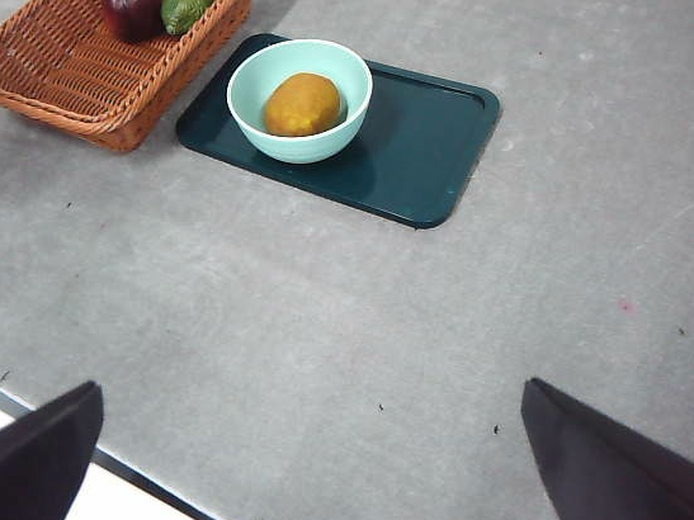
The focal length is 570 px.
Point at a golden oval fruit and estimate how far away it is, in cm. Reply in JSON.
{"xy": [302, 105], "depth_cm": 47.4}
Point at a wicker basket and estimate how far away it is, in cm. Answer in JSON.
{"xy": [88, 67], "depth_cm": 58.6}
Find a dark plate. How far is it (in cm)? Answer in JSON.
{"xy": [429, 150], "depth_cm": 49.4}
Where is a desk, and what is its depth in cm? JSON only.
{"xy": [315, 338], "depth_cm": 41.4}
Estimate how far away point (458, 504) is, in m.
0.35
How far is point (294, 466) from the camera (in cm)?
36.8
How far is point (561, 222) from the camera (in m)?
0.45
